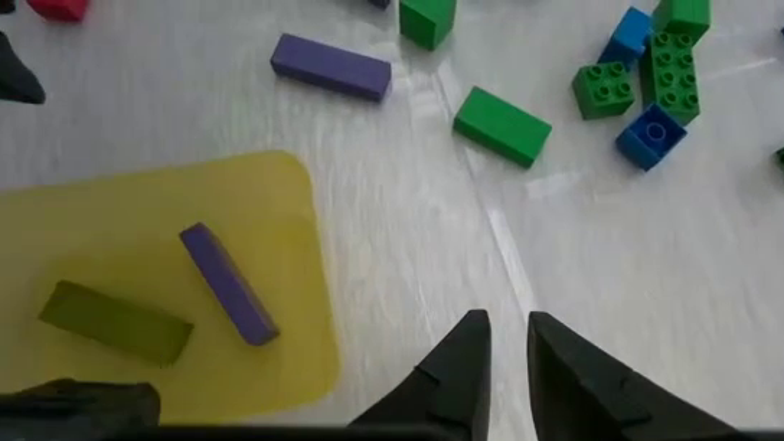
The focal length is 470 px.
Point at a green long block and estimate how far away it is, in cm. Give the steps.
Pixel: (128, 326)
Edge pixels: (107, 345), (123, 302)
Size in pixels = sqrt((123 - 107)^2 + (345 - 302)^2) = 46 px
Real size ≈ 2.4 cm
Distance = focal length * real size / size in pixels = 470 * 2.4 / 46 = 24.5 cm
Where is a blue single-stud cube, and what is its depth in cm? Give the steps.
Pixel: (650, 137)
Edge pixels: (629, 159), (670, 117)
Size in pixels = sqrt((670 - 629)^2 + (159 - 117)^2) = 59 px
Real size ≈ 3.8 cm
Distance = focal length * real size / size in pixels = 470 * 3.8 / 59 = 30.3 cm
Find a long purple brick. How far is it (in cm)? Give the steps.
Pixel: (255, 326)
Edge pixels: (190, 228), (265, 341)
Size in pixels = sqrt((265 - 190)^2 + (341 - 228)^2) = 136 px
Real size ≈ 7.7 cm
Distance = focal length * real size / size in pixels = 470 * 7.7 / 136 = 26.6 cm
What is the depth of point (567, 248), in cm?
31.5
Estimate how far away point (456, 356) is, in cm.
8.1
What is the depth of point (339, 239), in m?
0.300
